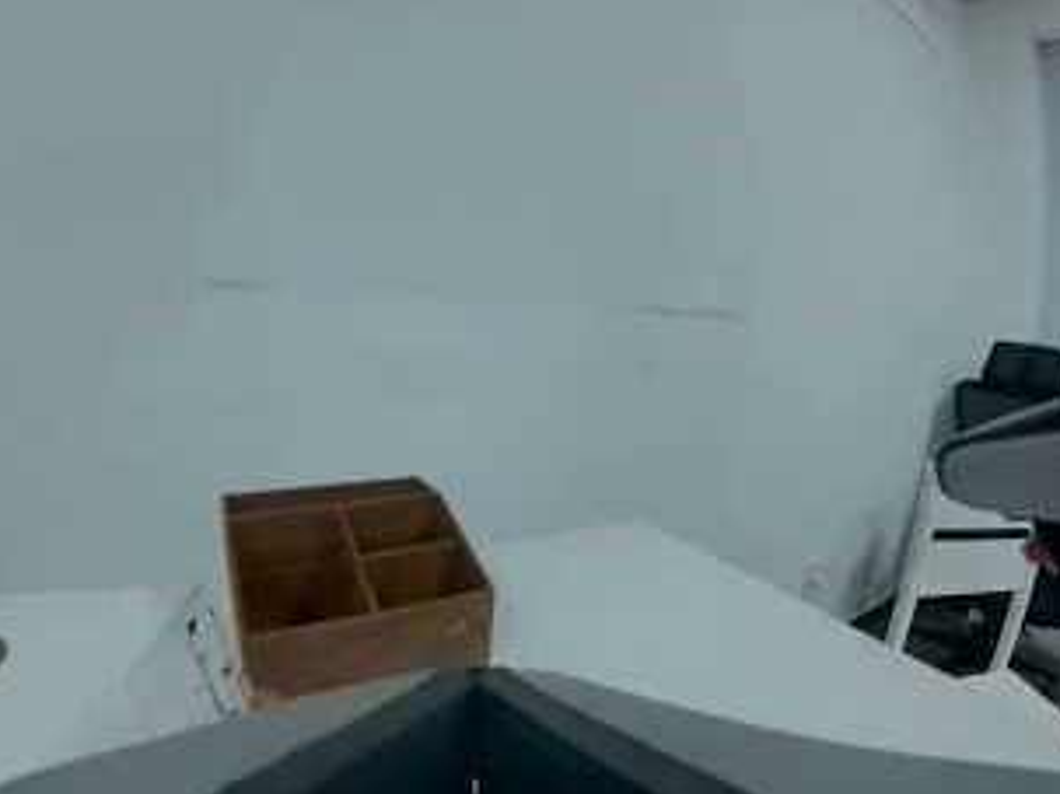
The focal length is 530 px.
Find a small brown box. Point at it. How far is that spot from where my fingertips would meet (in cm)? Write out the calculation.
Where the fingertips would meet: pixel (504, 656), depth ~ 11.0 cm
Small brown box: pixel (351, 582), depth ~ 40.8 cm
Ahead = object depth - fingertip depth = 40.8 - 11.0 = 29.8 cm
Right of the fingertips ~ -10.2 cm
Down from the fingertips ~ 8.2 cm
Total distance = sqrt(ahead**2 + right**2 + down**2) = sqrt(29.8**2 + (-10.2)**2 + 8.2**2) = 32.5 cm
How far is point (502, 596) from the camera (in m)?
0.539
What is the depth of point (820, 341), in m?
1.201
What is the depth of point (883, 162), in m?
1.237
